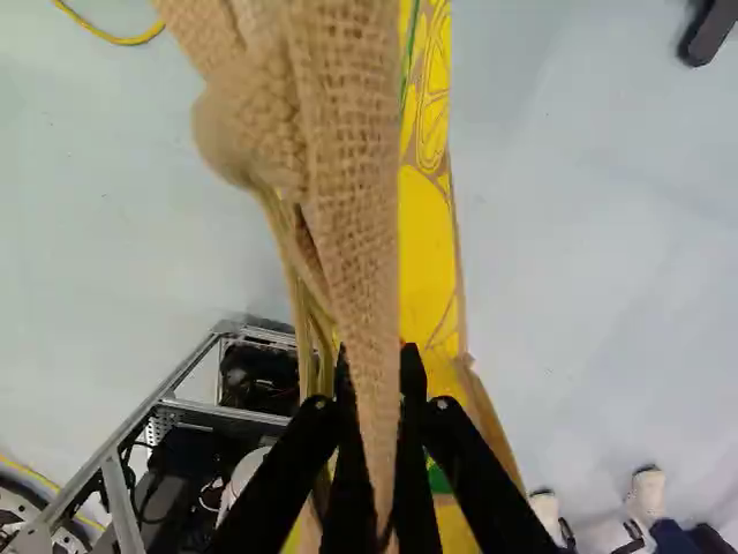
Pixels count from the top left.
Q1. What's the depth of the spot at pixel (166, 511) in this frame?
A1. 33.7 cm

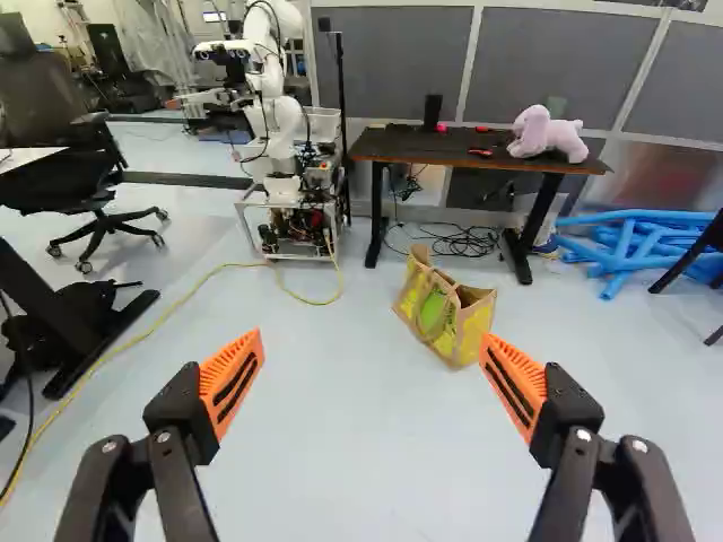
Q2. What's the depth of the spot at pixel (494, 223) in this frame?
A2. 192.8 cm

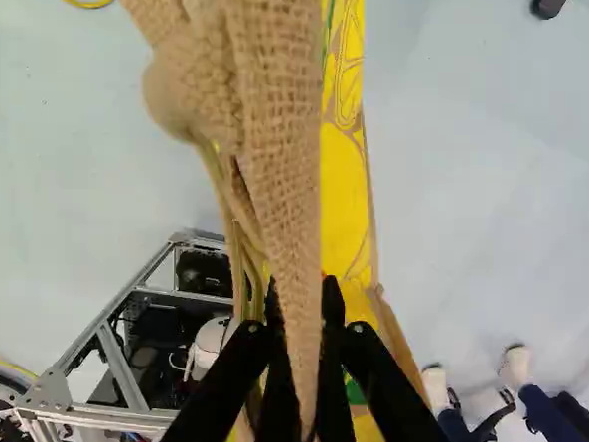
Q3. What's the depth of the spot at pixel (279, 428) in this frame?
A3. 8.1 cm

